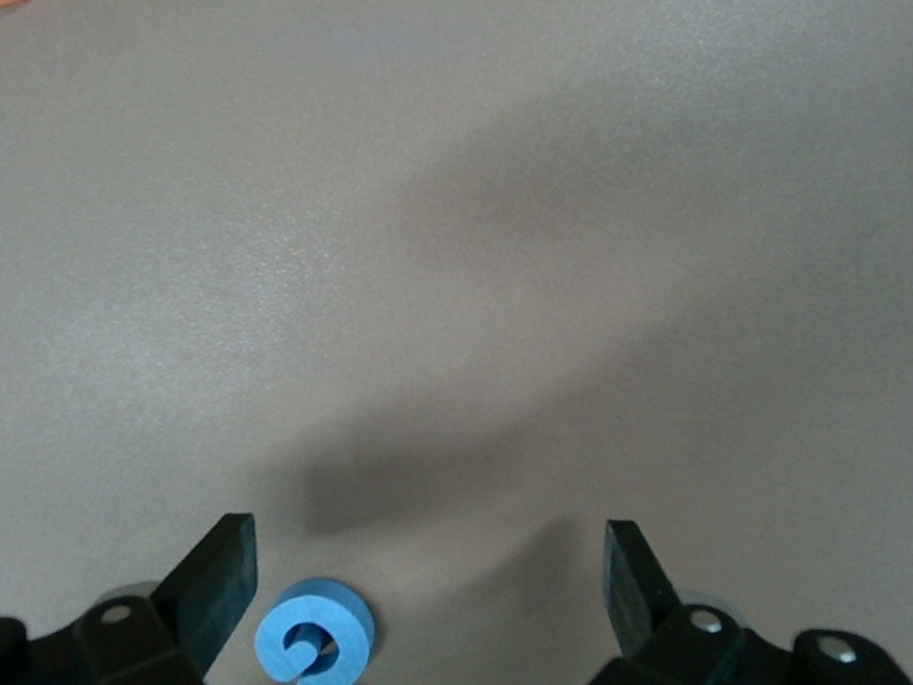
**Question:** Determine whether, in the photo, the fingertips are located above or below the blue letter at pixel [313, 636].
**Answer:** above

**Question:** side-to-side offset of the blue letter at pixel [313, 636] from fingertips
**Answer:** 3.4 centimeters to the left

